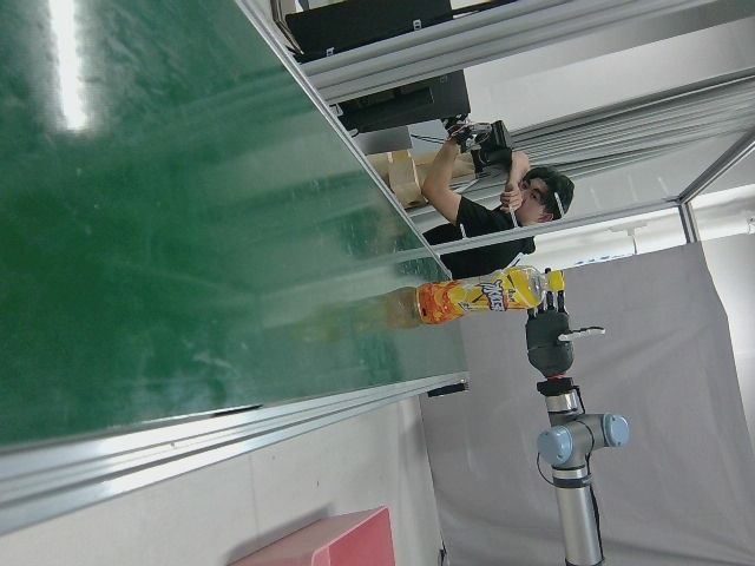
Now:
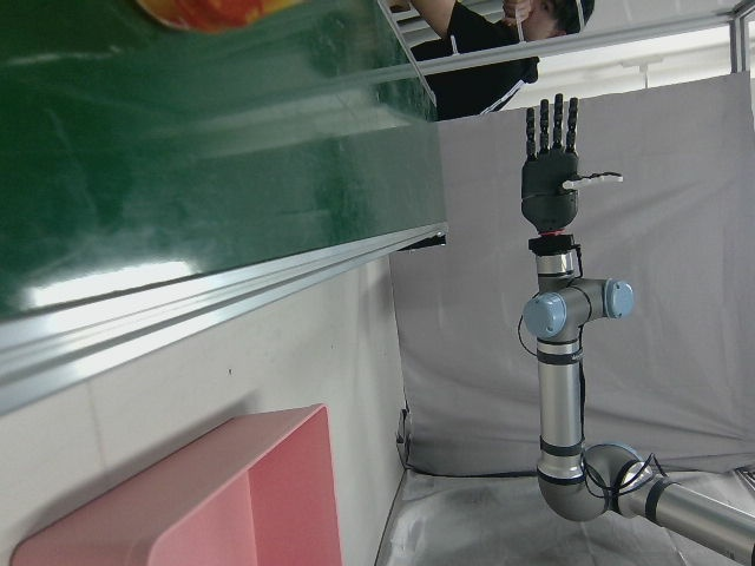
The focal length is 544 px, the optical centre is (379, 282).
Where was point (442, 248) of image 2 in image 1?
[466, 394]
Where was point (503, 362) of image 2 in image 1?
[529, 499]
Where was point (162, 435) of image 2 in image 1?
[283, 520]
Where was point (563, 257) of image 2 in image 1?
[567, 397]
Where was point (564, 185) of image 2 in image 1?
[560, 338]
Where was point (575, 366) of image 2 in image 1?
[585, 489]
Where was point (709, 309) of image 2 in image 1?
[707, 441]
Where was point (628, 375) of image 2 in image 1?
[645, 507]
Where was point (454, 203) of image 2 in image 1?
[473, 356]
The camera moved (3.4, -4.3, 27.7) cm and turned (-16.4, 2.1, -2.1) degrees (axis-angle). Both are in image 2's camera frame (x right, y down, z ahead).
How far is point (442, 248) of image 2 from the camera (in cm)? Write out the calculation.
In image 1: (466, 394)
Lens distortion: small
Without the rotation = (466, 394) rotated by (16.4, -2.1, 2.1) degrees = (443, 239)
Shift in y = 239 - 248 = -9 px, too small to triangulate
Estimated depth ≈ 150.2 cm
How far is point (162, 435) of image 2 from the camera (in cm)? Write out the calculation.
In image 1: (283, 520)
Lens distortion: small
Without the rotation = (283, 520) rotated by (16.4, -2.1, 2.1) degrees = (265, 348)
Shift in x = 265 - 162 = 103 px
Pixels from centre = 265 - 379 = -114 px
Depth = (focal length * move right - pixels from centre * move ahead) / shift = (544 * 3.4 - (-114) * 27.7) / 103 = (1849.6 - (-3157.8)) / 103 = 5007.4 / 103 = 48.6 cm
